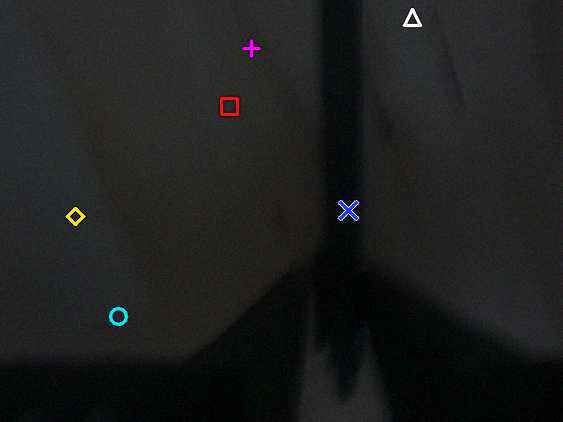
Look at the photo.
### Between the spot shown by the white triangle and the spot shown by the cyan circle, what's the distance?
~106 mm.

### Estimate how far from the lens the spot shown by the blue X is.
~88 mm.

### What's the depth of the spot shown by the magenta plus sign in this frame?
~89 mm.

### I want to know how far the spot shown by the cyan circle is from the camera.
~104 mm.

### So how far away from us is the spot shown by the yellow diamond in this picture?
~99 mm.

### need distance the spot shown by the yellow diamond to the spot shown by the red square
~49 mm.

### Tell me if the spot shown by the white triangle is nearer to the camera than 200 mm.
Yes.

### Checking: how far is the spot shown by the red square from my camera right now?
~92 mm.

